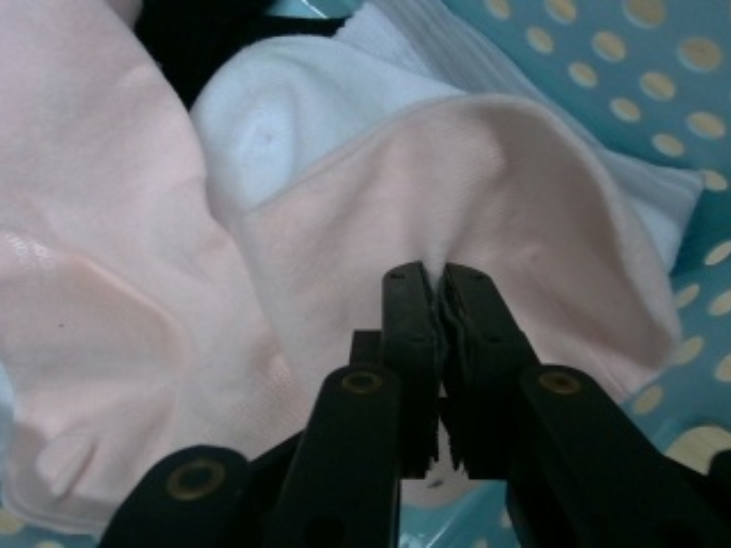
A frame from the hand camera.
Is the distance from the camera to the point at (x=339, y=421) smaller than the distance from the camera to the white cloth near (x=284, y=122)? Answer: Yes
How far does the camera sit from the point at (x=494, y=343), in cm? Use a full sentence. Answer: From the lens, the point at (x=494, y=343) is about 7.8 centimetres away.
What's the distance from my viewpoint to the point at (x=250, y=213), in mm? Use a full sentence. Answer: The estimated depth of the point at (x=250, y=213) from the camera is 120 millimetres.
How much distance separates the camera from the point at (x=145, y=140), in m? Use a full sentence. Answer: Looking through the camera, the point at (x=145, y=140) is about 0.127 metres away.
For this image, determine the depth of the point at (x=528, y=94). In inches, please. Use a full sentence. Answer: Looking through the camera, the point at (x=528, y=94) is about 5.7 inches away.
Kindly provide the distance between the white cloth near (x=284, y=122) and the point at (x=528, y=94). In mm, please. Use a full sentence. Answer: Between the white cloth near (x=284, y=122) and the point at (x=528, y=94), the distance is 73 millimetres.
